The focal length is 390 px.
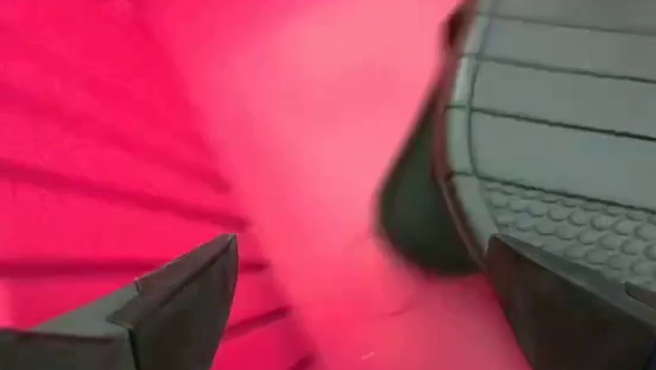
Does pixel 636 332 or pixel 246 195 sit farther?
pixel 246 195

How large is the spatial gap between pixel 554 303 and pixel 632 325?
1.8 centimetres

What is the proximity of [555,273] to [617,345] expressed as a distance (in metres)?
0.017

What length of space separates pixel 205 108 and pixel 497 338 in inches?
9.48

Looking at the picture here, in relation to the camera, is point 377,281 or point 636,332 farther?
point 377,281

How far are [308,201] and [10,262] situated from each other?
17.4 centimetres

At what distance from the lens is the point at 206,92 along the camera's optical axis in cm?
28.3

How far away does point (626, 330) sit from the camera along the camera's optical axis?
0.208 feet

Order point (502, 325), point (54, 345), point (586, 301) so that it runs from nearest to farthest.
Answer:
point (54, 345) → point (586, 301) → point (502, 325)

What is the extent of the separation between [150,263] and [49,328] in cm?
8.9

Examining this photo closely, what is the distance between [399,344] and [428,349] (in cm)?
1.6

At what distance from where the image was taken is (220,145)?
0.895 ft

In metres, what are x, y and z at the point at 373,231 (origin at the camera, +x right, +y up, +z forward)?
(0.029, -0.029, 0.243)

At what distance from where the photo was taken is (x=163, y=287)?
72 millimetres

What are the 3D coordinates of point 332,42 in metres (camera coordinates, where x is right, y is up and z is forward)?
(0.003, 0.100, 0.271)

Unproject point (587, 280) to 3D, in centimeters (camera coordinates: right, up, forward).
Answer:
(5.1, -1.8, 7.5)

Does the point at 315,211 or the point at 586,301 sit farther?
the point at 315,211

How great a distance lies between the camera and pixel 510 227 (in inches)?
5.55

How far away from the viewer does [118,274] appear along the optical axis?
0.125 m

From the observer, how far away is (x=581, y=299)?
0.237 ft

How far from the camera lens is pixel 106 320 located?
6.0 cm

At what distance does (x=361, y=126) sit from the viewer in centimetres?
25.7

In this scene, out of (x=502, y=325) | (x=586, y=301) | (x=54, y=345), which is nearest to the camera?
(x=54, y=345)
